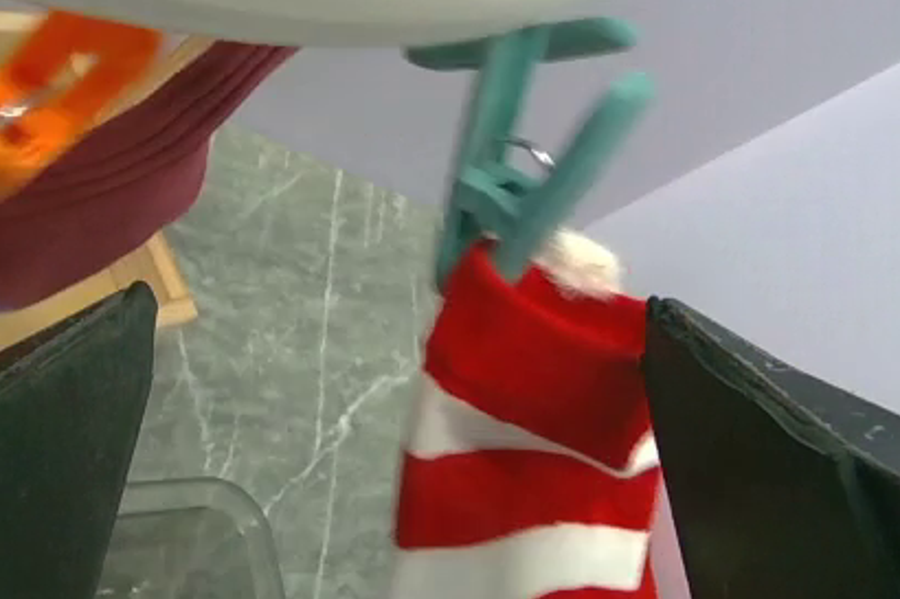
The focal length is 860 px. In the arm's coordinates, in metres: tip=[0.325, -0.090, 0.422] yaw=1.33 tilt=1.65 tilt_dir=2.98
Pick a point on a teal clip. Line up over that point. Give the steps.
Teal clip: pixel (510, 205)
Spot straight below the gripper: below the image
Gap right in the image ≈ 0.003 m
Gap up in the image ≈ 0.013 m
Image right, in the arm's axes = (cos(yaw), sin(yaw)) = (cos(1.33), sin(1.33)) = (0.238, 0.971)
Image up, in the arm's axes = (-sin(yaw), cos(yaw)) = (-0.971, 0.238)
Move = gap right × image right + gap up × image up = 0.003 × (0.238, 0.971) + 0.013 × (-0.971, 0.238) = (-0.012, 0.006) m
New position = tip + move = (0.325, -0.090) + (-0.012, 0.006) = (0.313, -0.084) m
Distance to move = √((-0.012)² + 0.006²) = 0.013 m
Lined up to begin with (within 0.02 m)? 0.013 < 0.02, so yes
